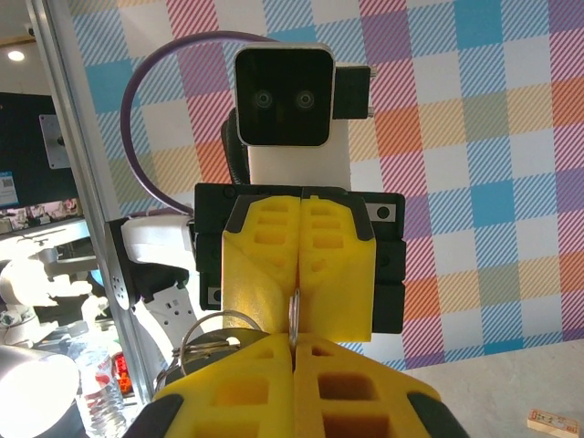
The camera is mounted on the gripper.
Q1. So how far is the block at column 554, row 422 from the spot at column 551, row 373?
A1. approx. 14.3 cm

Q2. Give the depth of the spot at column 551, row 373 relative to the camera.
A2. approx. 63.5 cm

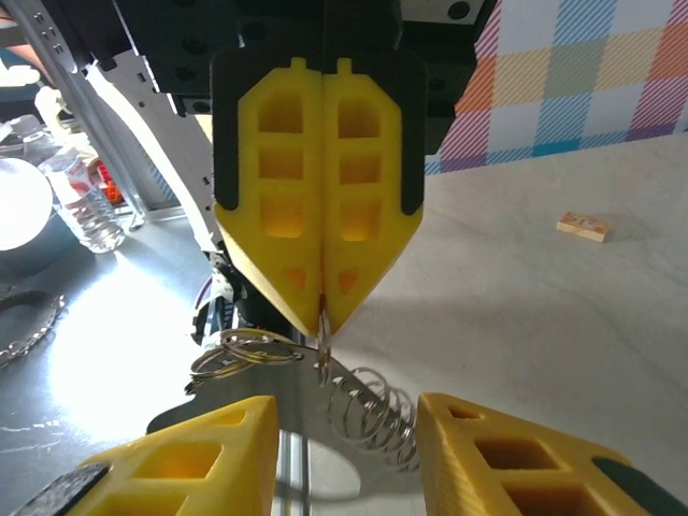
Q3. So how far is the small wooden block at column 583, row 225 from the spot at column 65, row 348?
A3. approx. 72.7 cm

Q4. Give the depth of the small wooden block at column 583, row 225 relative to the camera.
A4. approx. 57.4 cm

